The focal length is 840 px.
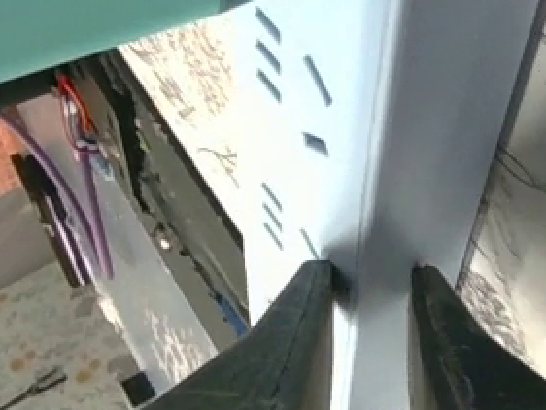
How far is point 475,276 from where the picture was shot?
16.1 cm

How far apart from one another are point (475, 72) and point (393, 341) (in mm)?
66

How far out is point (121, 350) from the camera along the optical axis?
2.313 meters

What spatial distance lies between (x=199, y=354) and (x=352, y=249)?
1.202 ft

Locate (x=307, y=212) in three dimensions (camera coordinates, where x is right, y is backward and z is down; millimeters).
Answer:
(6, -138, 1)

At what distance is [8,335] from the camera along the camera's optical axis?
2.371 metres

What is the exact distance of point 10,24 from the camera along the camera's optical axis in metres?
0.090

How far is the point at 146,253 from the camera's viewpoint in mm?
488

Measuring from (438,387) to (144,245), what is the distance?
40.9 cm

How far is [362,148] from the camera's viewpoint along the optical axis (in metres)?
0.112

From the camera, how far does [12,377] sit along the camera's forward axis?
7.584ft

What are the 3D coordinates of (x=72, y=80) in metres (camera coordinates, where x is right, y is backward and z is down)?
(-0.099, -0.437, -0.063)

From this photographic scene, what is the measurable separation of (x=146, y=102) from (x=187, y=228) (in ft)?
0.193

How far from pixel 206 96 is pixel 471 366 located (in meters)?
0.192

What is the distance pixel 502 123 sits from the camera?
12.4 cm

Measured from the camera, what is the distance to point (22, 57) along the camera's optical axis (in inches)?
3.71

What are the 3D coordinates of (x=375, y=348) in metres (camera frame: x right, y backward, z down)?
(0.020, -0.156, 0.027)

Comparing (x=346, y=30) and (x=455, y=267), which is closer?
(x=346, y=30)

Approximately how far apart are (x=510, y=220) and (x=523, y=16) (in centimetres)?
4.4
